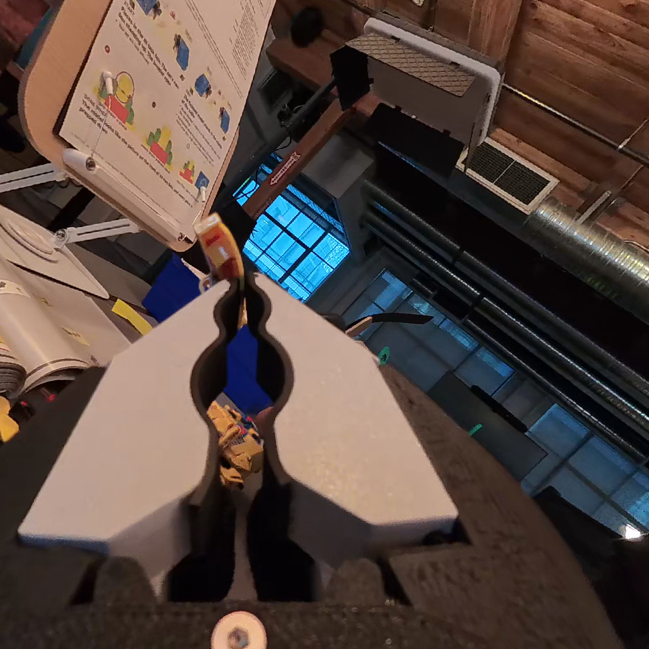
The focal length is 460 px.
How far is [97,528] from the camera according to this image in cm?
6.0

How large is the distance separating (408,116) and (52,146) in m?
0.82

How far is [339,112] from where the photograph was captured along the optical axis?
4892 millimetres

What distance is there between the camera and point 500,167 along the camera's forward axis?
148.76 inches

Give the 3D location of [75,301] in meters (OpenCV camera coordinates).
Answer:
(-0.291, -0.027, 0.491)

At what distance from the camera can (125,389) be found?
0.08 metres

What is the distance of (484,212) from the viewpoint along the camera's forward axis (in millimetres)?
4054

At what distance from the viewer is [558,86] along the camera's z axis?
3729 millimetres

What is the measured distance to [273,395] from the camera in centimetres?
10.6

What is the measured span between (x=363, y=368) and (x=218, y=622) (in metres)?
0.06

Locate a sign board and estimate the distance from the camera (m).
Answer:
[176, 41], 0.506 m

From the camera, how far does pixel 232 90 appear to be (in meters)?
0.65

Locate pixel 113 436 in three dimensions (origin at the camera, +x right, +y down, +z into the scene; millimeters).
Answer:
(-37, 19, 74)
